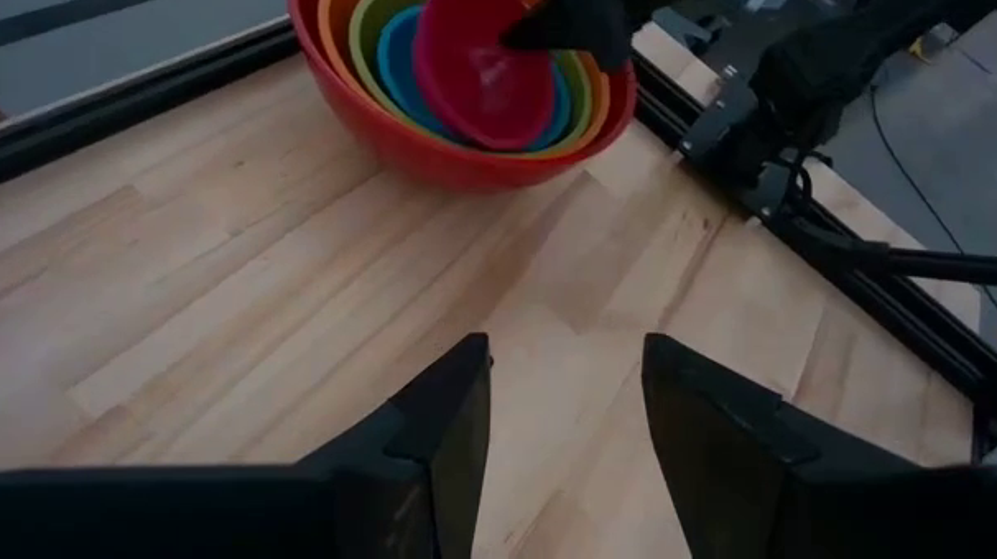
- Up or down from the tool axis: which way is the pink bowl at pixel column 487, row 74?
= up
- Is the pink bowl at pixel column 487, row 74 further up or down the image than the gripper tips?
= up
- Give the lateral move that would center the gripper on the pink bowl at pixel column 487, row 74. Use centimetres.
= 4.0 left
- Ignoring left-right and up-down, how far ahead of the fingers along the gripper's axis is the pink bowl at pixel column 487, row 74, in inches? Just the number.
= 12.9
